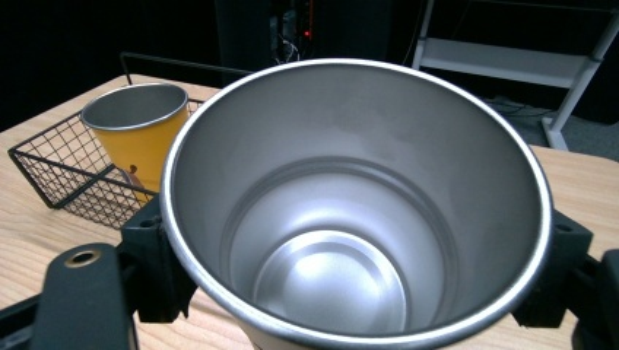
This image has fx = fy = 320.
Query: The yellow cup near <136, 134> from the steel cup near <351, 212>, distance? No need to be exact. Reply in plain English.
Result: Roughly 20 centimetres in a straight line.
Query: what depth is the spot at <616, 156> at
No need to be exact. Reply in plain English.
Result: Its depth is about 146 centimetres.
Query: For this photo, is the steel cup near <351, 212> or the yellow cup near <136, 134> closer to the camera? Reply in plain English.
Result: The steel cup is in front.
